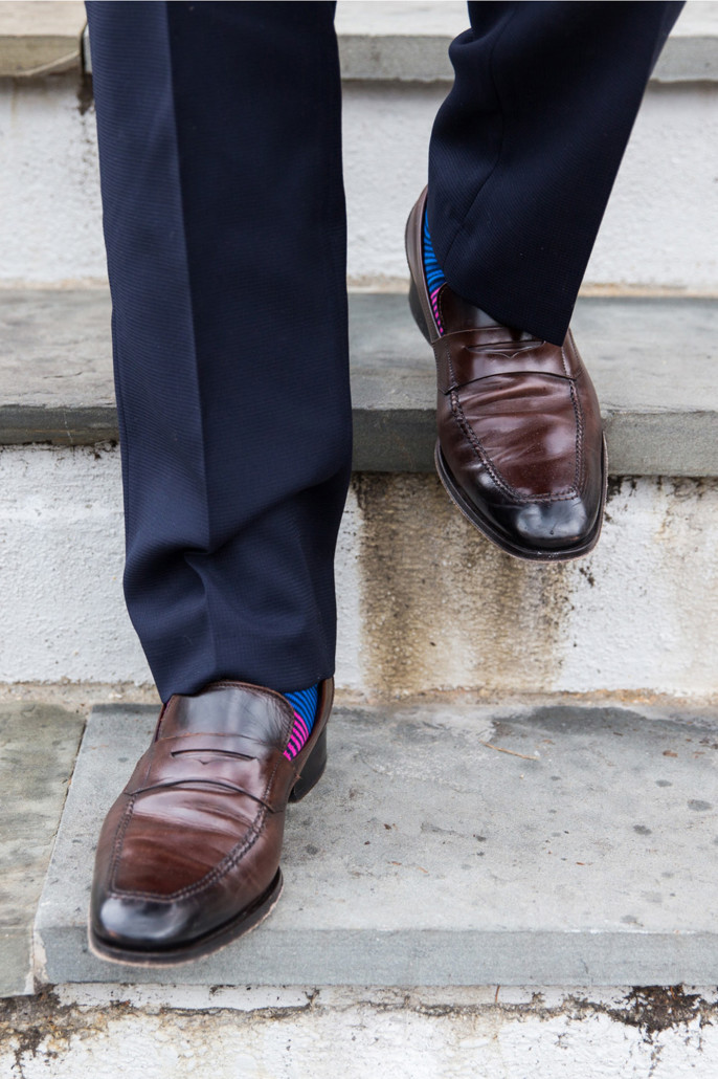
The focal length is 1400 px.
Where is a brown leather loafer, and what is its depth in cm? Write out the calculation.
Location: (510, 426)
Edge pixels: (413, 210), (575, 555)
Span in the image = √((575 − 413)² + (555 − 210)²) = 381 px
Real span ≈ 24.4 cm
Depth = focal length × real span ÷ span in the image = 1400 × 24.4 ÷ 381 = 89.7 cm
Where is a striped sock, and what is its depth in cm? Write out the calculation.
Location: (432, 274)
Edge pixels: (425, 214), (440, 332)
Span in the image = √((440 − 425)² + (332 − 214)²) = 119 px
Real span ≈ 8.4 cm
Depth = focal length × real span ÷ span in the image = 1400 × 8.4 ÷ 119 = 98.8 cm
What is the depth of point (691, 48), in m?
1.179
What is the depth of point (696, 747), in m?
0.962
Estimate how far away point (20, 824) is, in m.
0.883
